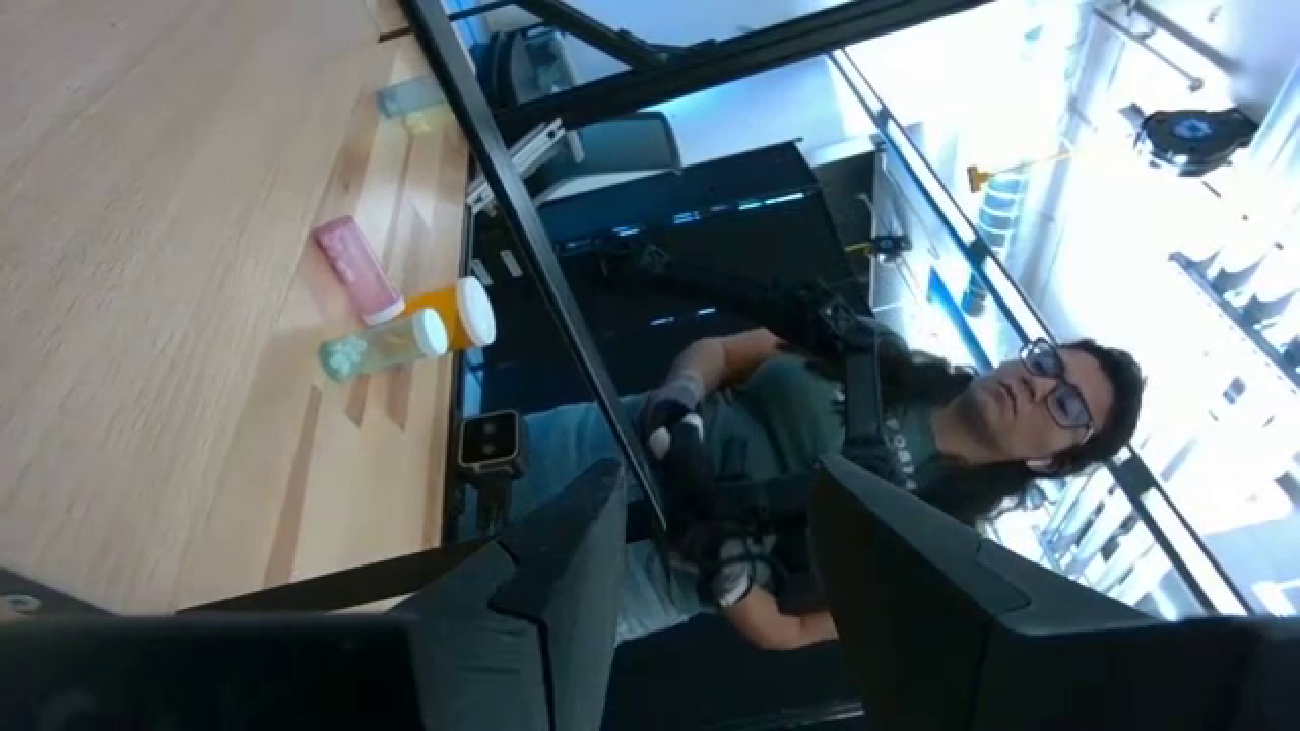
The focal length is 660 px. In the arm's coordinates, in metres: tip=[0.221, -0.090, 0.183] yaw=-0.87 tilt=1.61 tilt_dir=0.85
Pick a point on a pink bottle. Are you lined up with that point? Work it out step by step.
Pink bottle: at (376, 301)
Where the gripper would land if it went straight down: left of the image
Error right in the image ≈ -0.054 m (measured parallel to the ground, though from here the point appears right of the landing spot)
Error up in the image ≈ 0.305 m
Image right, in the arm's axes = (cos(yaw), sin(yaw)) = (cos(-0.87), sin(-0.87)) = (0.645, -0.764)
Image up, in the arm's axes = (-sin(yaw), cos(yaw)) = (0.764, 0.645)
Move = error right × image right + error up × image up = -0.054 × (0.645, -0.764) + 0.305 × (0.764, 0.645) = (0.198, 0.238) m
New position = tip + move = (0.221, -0.090) + (0.198, 0.238) = (0.419, 0.148) m
Length of the move = √(0.198² + 0.238²) = 0.310 m
Lined up (within 0.02 m)? 0.310 ≥ 0.02, so no
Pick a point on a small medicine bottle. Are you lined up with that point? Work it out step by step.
Small medicine bottle: at (403, 342)
Where the gripper would land if it went straight down: left of the image
Error right in the image ≈ -0.027 m (measured parallel to the ground, though from here the point appears right of the landing spot)
Error up in the image ≈ 0.255 m
Image right, in the arm's axes = (cos(yaw), sin(yaw)) = (cos(-0.87), sin(-0.87)) = (0.645, -0.764)
Image up, in the arm's axes = (-sin(yaw), cos(yaw)) = (0.764, 0.645)
Move = error right × image right + error up × image up = -0.027 × (0.645, -0.764) + 0.255 × (0.764, 0.645) = (0.177, 0.185) m
New position = tip + move = (0.221, -0.090) + (0.177, 0.185) = (0.398, 0.095) m
Length of the move = √(0.177² + 0.185²) = 0.256 m
Lined up (within 0.02 m)? 0.256 ≥ 0.02, so no
